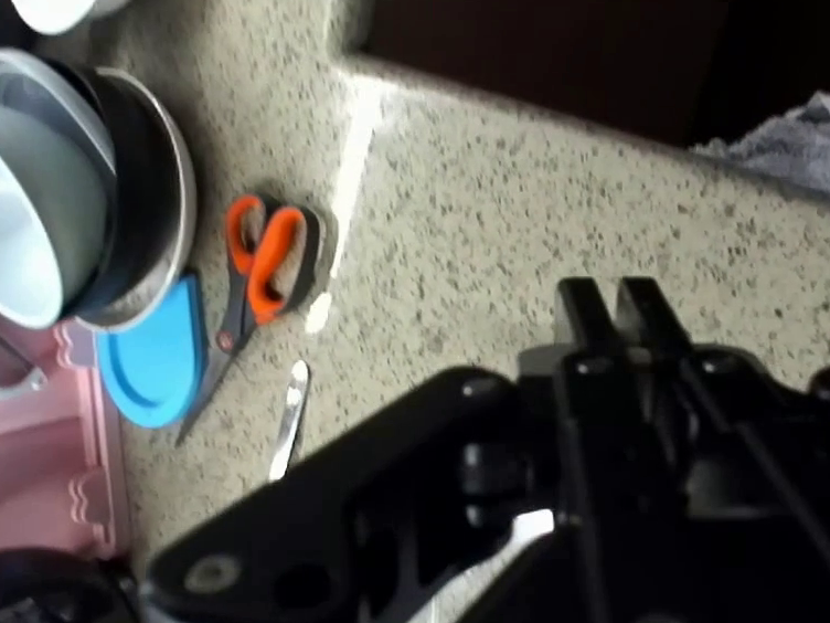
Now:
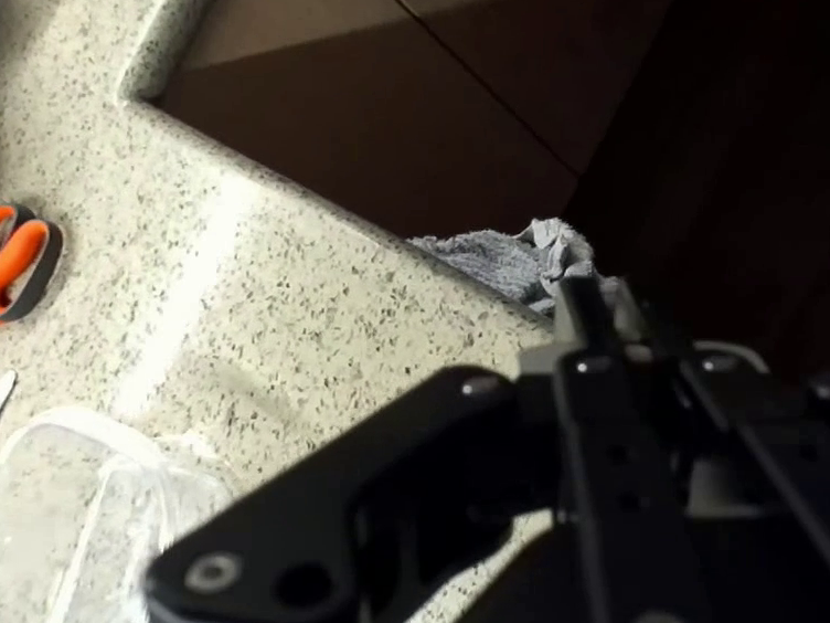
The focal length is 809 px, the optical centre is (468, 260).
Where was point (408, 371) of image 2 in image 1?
[783, 314]
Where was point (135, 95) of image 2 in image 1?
[348, 48]
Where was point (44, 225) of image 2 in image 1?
[296, 211]
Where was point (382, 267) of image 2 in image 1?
[717, 201]
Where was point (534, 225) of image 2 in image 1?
[824, 100]
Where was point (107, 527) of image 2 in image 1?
hidden
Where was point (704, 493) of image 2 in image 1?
on the gripper
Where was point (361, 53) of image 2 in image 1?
out of view
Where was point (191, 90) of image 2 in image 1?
[393, 24]
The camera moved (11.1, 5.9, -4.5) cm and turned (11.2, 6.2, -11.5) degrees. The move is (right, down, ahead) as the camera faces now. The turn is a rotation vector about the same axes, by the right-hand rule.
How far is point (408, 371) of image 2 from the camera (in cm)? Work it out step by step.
Same point in image 1: (783, 314)
Lens distortion: small
Corrected for the turn = (783, 314) rotated by (-11.2, -6.2, 11.5) degrees = (664, 526)
Shift in x = 664 - 408 = 256 px
Pixels from centre = 664 - 468 = 196 px
Depth = (focal length · move right - pixels from centre · move ahead) / shift = (809 · 11.1 - 196 · (-4.5)) / 256 = (8979.9 - (-882)) / 256 = 9861.9 / 256 = 38.5 cm
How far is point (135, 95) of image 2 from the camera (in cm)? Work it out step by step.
Same point in image 1: (348, 48)
Lens distortion: small
Corrected for the turn = (348, 48) rotated by (-11.2, -6.2, 11.5) degrees = (292, 180)
Shift in x = 292 - 135 = 157 px
Pixels from centre = 292 - 468 = -176 px
Depth = (focal length · move right - pixels from centre · move ahead) / shift = (809 · 11.1 - (-176) · (-4.5)) / 157 = (8979.9 - 792) / 157 = 8187.9 / 157 = 52.2 cm
